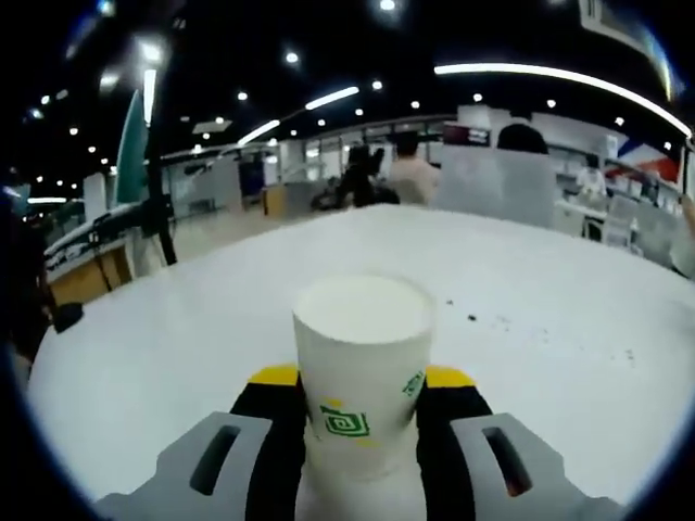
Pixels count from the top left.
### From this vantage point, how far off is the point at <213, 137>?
about 4384 mm

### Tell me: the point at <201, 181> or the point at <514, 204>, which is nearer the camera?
the point at <514, 204>

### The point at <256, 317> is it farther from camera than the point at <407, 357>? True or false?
true

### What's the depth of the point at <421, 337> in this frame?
about 71 mm

